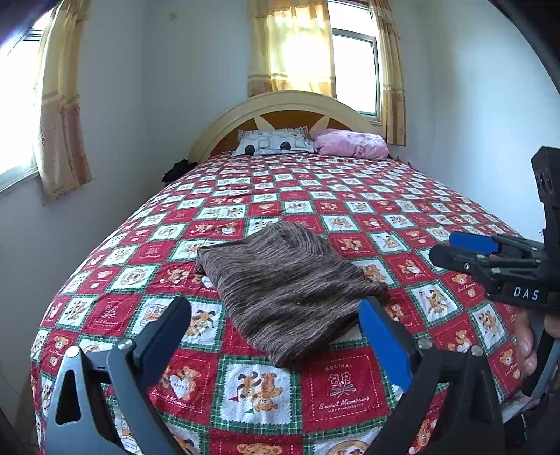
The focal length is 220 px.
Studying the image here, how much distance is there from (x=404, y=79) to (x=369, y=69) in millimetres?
374

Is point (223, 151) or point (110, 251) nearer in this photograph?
point (110, 251)

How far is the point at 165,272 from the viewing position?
0.34 m

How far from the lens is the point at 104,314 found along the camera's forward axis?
23.8 centimetres

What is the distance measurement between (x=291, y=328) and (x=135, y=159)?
1.70 metres

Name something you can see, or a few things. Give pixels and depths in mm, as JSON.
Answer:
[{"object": "brown knitted garment", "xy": [287, 287], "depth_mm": 275}, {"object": "patterned grey pillow", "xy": [272, 143], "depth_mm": 1394}, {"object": "crumpled pink pillow", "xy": [354, 143], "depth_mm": 1301}, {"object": "curved cream headboard", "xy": [280, 105], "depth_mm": 1457}]

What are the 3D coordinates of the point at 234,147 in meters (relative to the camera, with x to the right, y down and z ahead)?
(-0.320, -0.752, 1.626)

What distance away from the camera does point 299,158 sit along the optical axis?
1.23 m

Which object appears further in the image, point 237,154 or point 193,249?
point 237,154

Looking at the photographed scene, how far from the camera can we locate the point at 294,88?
1.43 m

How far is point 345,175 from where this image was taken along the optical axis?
0.88 meters

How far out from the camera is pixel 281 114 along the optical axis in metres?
1.50

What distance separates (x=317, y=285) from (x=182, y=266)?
235 millimetres

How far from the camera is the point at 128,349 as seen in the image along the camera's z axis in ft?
0.20

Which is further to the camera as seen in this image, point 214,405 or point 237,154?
point 237,154

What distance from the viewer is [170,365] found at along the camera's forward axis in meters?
0.19

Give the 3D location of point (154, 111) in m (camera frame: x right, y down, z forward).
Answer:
(-1.056, -1.130, 1.437)

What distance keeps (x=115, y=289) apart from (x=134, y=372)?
32.4cm
